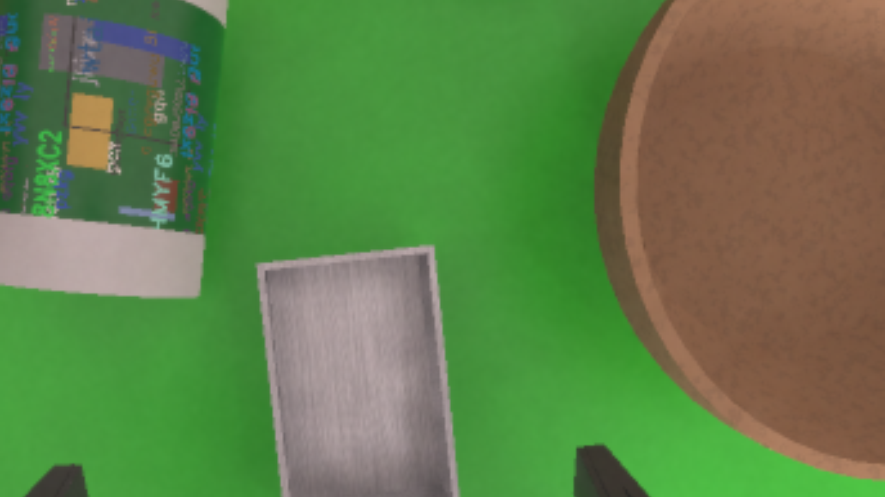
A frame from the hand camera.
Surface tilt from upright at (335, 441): 90°
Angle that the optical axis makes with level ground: 79°
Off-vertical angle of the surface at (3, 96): 54°
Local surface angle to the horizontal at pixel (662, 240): 0°
